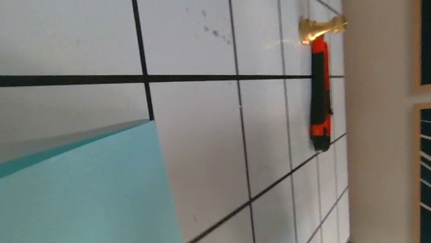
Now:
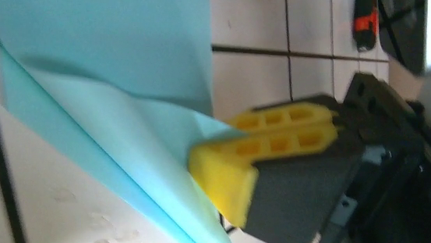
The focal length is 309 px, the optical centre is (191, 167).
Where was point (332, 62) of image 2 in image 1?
[291, 175]
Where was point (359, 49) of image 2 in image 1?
[316, 150]
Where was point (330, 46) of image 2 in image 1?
[288, 164]
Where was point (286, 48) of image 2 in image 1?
[247, 197]
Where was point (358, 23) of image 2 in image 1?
[313, 130]
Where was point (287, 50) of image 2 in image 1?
[248, 199]
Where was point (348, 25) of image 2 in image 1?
[305, 130]
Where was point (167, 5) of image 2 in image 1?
[141, 242]
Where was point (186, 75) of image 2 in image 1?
out of view
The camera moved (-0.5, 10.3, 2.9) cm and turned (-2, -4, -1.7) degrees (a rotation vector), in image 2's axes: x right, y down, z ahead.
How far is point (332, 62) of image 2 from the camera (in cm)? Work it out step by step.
In image 1: (291, 175)
Lens distortion: small
With the camera's turn undone = (291, 175) rotated by (2, 4, 1.7) degrees = (315, 168)
Disparity in y = 168 - 62 = 106 px
Pixels from centre = 168 - 167 = 1 px
Depth = (focal length × move down - pixels from centre × move ahead) / disparity = (309 × 10.3 - 1 × 2.9) / 106 = (3182.7 - 2.9) / 106 = 3179.8 / 106 = 30.0 cm
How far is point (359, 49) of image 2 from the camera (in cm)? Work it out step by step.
In image 1: (316, 150)
Lens distortion: small
With the camera's turn undone = (316, 150) rotated by (2, 4, 1.7) degrees = (343, 143)
Disparity in y = 143 - 49 = 94 px
Pixels from centre = 143 - 167 = -24 px
Depth = (focal length × move down - pixels from centre × move ahead) / disparity = (309 × 10.3 - (-24) × 2.9) / 94 = (3182.7 - (-69.6)) / 94 = 3252.3 / 94 = 34.6 cm
